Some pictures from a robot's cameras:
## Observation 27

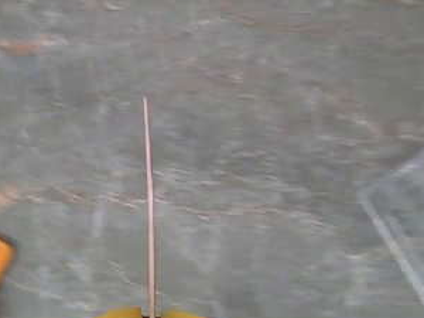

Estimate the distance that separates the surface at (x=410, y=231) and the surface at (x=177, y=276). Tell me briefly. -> Roughly 129 mm.
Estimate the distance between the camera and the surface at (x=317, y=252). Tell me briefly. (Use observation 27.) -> The depth is 312 mm.
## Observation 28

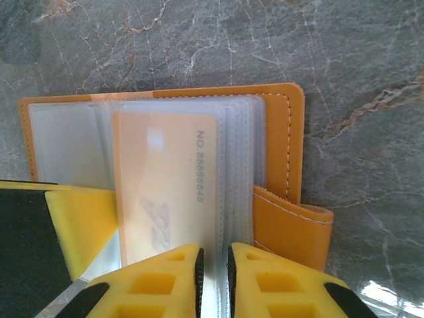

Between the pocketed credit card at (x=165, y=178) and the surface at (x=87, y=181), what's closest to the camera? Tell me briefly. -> The pocketed credit card at (x=165, y=178) is in front.
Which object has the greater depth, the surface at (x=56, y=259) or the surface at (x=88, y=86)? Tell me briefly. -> The surface at (x=88, y=86) is the more distant one.
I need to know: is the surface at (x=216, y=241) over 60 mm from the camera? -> Yes.
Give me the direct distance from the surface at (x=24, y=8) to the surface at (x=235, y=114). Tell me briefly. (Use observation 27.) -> It's about 160 mm.
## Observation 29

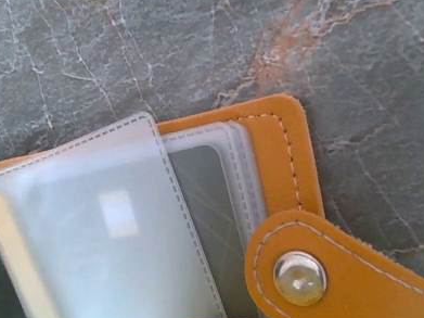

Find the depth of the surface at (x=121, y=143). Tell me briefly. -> The surface at (x=121, y=143) sits about 94 mm away.
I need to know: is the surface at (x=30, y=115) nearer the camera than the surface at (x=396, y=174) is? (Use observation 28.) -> No.
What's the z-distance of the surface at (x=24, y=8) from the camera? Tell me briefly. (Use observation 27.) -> I'd estimate 359 mm.
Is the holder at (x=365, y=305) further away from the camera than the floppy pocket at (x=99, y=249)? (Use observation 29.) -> No.
